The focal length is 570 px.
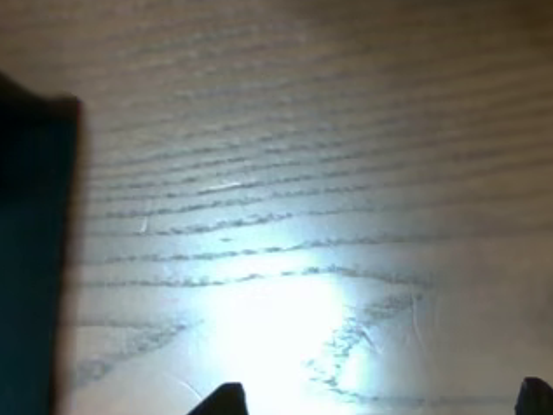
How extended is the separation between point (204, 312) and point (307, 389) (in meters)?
0.048

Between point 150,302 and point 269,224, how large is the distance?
5.1cm

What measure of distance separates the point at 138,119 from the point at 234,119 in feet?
0.096

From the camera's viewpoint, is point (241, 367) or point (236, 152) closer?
point (236, 152)

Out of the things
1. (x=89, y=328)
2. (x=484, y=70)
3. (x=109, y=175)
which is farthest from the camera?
(x=89, y=328)

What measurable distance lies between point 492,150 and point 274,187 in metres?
0.071

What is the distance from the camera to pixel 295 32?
0.169 meters

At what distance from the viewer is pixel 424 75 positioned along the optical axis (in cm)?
16.8

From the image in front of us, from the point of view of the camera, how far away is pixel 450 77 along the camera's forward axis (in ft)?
0.549

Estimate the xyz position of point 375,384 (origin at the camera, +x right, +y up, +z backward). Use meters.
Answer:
(0.037, -0.066, -0.207)

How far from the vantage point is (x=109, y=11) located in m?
0.174

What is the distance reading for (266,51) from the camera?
17.2 cm

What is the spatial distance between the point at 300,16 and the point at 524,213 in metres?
0.095

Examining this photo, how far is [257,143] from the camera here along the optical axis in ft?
0.598

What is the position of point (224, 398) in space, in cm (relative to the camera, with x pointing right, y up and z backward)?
(-0.8, -2.9, -8.9)

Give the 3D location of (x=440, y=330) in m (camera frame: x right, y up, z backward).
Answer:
(0.059, -0.044, -0.196)

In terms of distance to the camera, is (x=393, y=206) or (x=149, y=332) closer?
(x=393, y=206)

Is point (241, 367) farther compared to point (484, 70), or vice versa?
point (241, 367)

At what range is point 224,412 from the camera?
8.6 centimetres

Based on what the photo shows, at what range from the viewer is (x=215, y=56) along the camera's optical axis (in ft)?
0.573

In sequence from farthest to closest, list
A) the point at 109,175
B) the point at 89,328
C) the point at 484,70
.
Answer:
the point at 89,328, the point at 109,175, the point at 484,70

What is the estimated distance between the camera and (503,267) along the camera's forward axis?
0.185 meters
